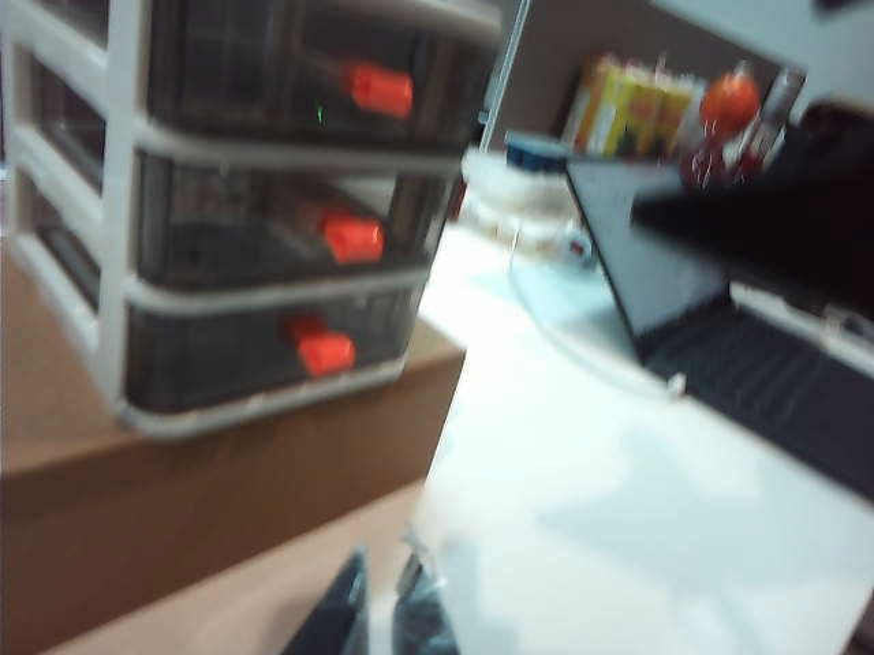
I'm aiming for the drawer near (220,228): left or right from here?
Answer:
Left
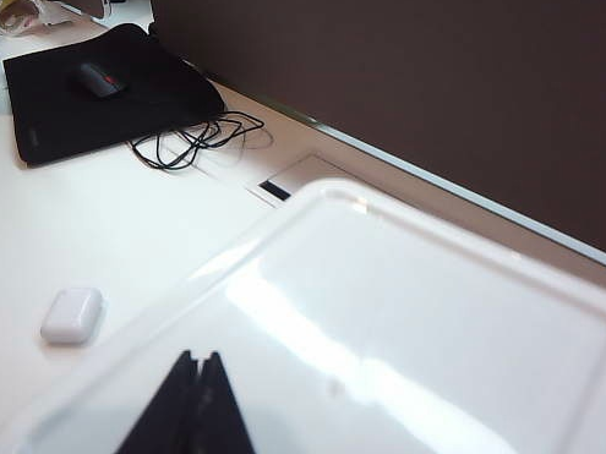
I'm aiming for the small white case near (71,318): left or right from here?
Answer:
Left
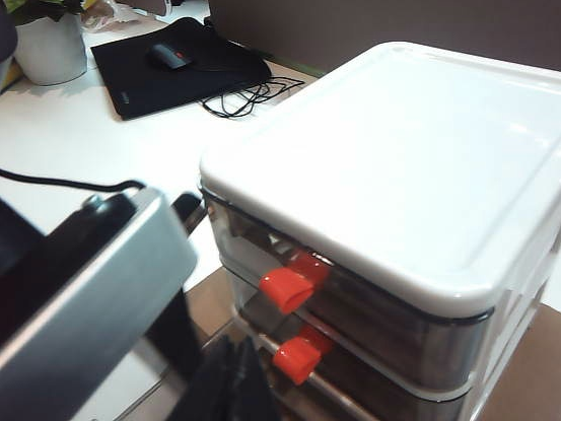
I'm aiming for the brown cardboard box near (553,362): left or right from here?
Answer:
Right
